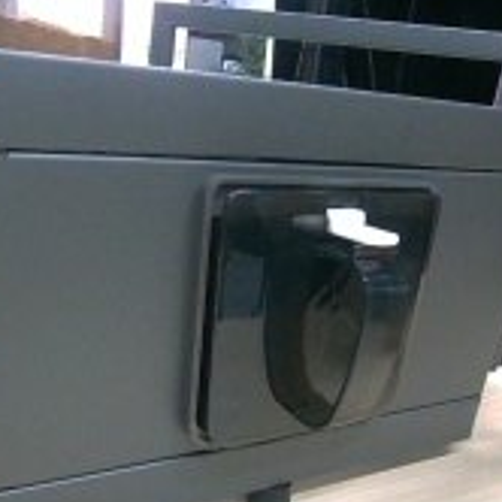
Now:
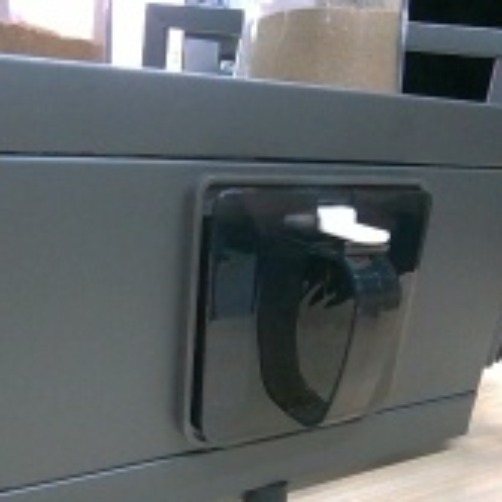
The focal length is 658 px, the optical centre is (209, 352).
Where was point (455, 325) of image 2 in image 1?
[460, 328]
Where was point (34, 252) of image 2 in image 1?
[43, 250]
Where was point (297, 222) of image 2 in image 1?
[307, 223]
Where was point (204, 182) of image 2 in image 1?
[214, 182]
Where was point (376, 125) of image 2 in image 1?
[386, 127]
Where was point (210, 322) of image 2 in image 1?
[217, 322]
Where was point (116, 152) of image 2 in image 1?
[126, 151]
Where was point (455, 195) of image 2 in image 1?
[463, 198]
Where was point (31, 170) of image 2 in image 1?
[41, 168]
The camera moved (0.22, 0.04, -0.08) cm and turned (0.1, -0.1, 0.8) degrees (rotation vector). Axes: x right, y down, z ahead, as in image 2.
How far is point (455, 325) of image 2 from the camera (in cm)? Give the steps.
Match in image 1: (460, 328)
Lens distortion: small
With the camera's turn undone = (460, 328) rotated by (-0.1, 0.1, -0.8) degrees = (461, 326)
Disparity in x = 461 - 455 = 6 px, too small to triangulate
Depth ~ 26.1 cm
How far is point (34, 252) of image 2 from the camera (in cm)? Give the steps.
Match in image 1: (43, 250)
Lens distortion: small
With the camera's turn undone = (43, 250) rotated by (-0.1, 0.1, -0.8) degrees = (43, 254)
Disparity in x = 43 - 34 = 9 px, too small to triangulate
Depth ~ 16.3 cm
